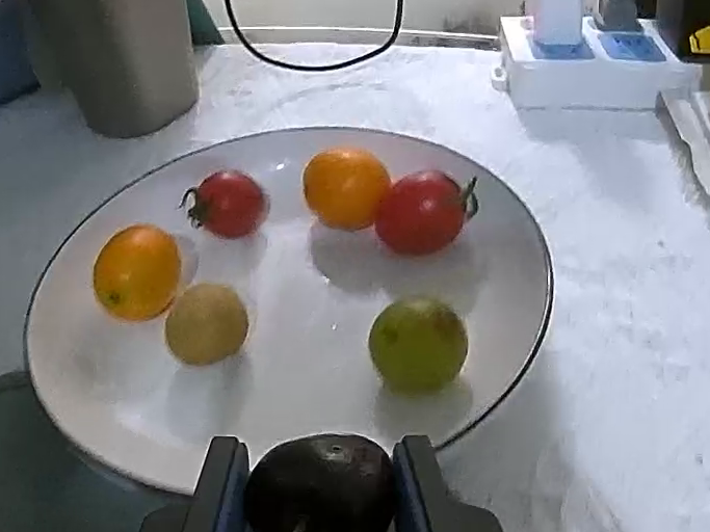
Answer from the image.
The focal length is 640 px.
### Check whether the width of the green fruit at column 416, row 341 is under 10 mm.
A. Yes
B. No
B

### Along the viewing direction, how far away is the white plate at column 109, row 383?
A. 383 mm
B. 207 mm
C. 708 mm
B

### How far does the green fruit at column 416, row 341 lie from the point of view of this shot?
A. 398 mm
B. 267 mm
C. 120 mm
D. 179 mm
D

